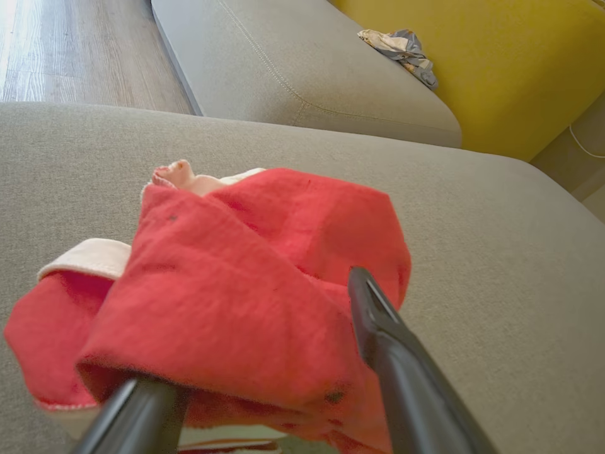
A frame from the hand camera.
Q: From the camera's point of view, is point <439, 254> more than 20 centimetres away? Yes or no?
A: yes
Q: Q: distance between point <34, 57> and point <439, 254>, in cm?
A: 118.9 centimetres
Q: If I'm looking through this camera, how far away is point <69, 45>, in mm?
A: 944 millimetres
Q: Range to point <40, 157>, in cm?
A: 21.3 centimetres
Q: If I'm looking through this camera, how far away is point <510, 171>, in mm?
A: 560 millimetres
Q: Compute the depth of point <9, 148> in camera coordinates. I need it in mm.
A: 212 millimetres
